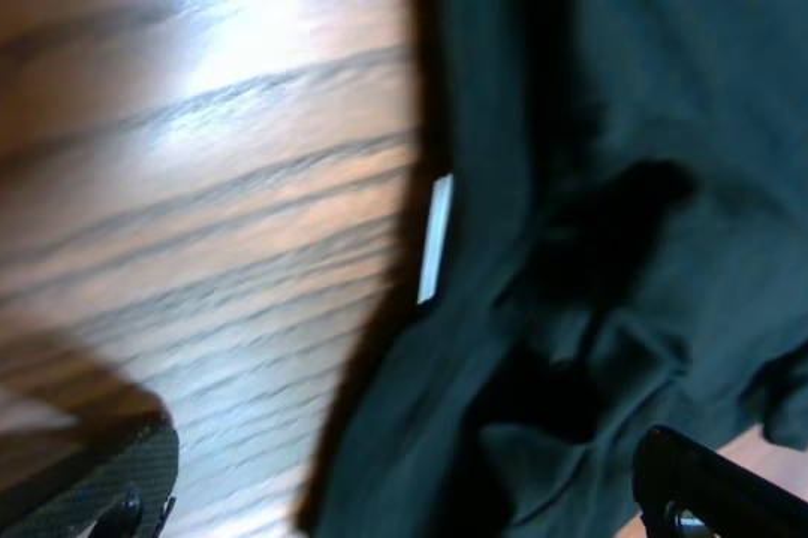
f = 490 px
Question: How much lateral travel brings the tool tip in line with the garment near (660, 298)? [centimetres]
Answer: 7.4 centimeters right

Question: Tell me whether the jaws would still fall short of the garment once pushed 10 centimeters along their axis.
Answer: No

Question: by how far is the garment above or below the gripper axis in the wrist cam image
[centimetres]
Answer: 0.3 centimeters up

